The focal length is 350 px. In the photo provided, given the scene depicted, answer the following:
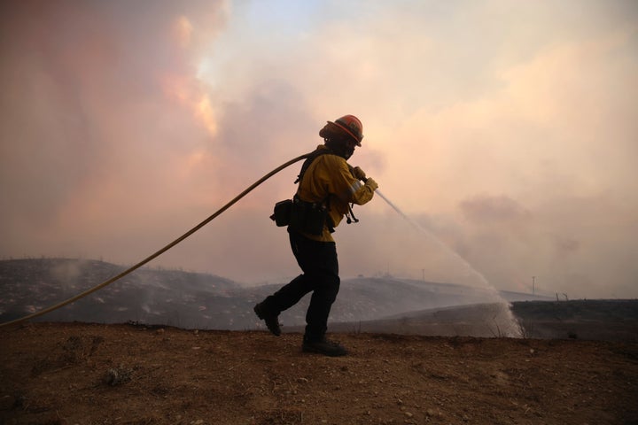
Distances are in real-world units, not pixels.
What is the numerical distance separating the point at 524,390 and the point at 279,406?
6.89 feet

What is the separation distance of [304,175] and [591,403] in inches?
132

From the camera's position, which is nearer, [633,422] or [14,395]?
[633,422]

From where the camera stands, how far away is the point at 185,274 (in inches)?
2689

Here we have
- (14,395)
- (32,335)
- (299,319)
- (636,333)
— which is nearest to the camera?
(14,395)

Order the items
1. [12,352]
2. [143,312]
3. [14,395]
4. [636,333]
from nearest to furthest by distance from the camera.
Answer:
[14,395]
[12,352]
[636,333]
[143,312]

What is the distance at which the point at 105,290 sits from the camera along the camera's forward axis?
4891cm

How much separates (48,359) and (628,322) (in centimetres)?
1989

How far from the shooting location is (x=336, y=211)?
13.5 ft

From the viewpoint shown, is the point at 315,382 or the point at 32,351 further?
the point at 32,351

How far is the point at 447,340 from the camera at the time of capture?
15.8ft

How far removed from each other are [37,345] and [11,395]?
161 cm

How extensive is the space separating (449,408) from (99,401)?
285 cm

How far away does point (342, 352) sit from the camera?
395 centimetres

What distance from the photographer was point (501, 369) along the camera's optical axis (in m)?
3.41

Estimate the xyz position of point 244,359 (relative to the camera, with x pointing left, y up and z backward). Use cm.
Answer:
(82, -161, -381)

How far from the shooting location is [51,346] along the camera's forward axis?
443 centimetres

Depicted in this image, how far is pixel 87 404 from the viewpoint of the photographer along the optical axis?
2.88 m

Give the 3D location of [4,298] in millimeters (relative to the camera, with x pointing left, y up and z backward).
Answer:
(36826, -10129, -40562)

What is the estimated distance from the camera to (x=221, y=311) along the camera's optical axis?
52.3 meters

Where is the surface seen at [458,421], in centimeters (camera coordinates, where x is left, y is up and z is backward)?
(-100, -149, -247)

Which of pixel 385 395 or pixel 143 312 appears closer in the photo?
pixel 385 395

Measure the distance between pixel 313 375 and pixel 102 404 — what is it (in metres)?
1.77
